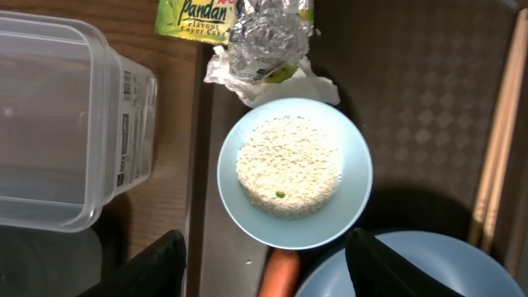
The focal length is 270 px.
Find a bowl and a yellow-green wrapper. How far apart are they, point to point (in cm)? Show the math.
Bowl: pixel (303, 233), depth ≈ 22.4 cm
Yellow-green wrapper: pixel (195, 20), depth ≈ 22.2 cm
Offset across the image ≈ 20.0 cm
Depth offset = 22.4 − 22.2 = 0.2 cm
Distance = √(offset across the image² + depth offset²) = √(20.0² + 0.2²) = 20.0 cm
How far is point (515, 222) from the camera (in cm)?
24.3
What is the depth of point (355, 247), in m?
0.088
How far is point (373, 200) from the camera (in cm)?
25.1
